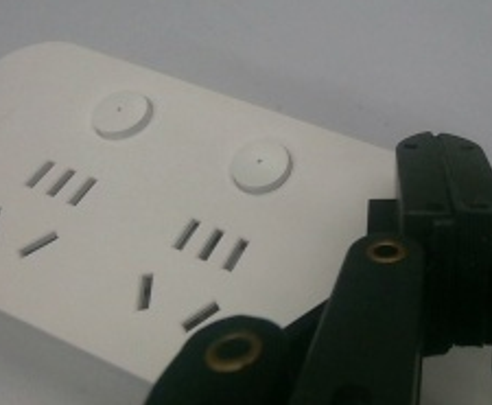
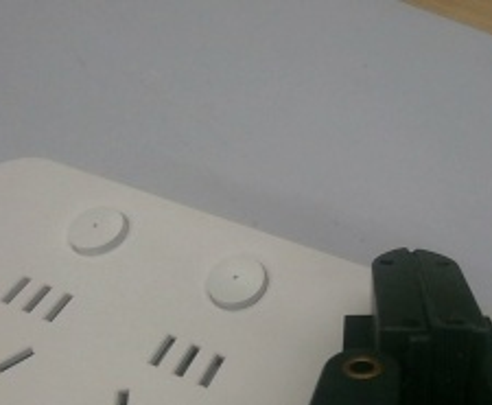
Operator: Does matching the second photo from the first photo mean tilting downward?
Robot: no
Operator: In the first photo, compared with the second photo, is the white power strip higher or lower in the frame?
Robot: higher
